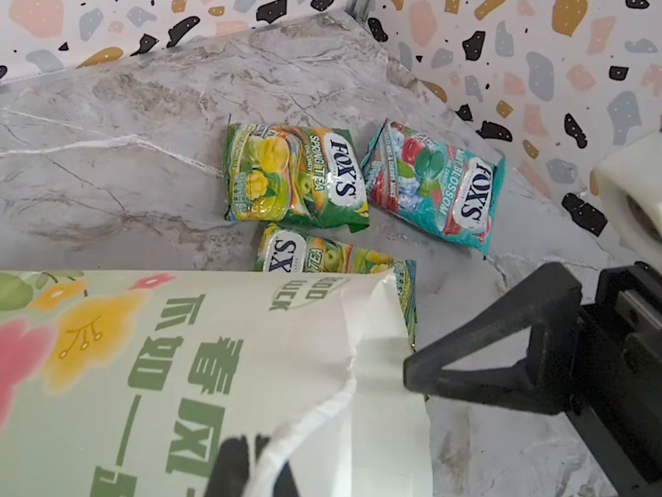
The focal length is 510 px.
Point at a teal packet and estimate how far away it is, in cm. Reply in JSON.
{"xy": [433, 184], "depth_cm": 54.4}
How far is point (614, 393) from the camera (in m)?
0.206
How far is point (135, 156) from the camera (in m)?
0.536
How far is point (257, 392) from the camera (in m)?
0.153
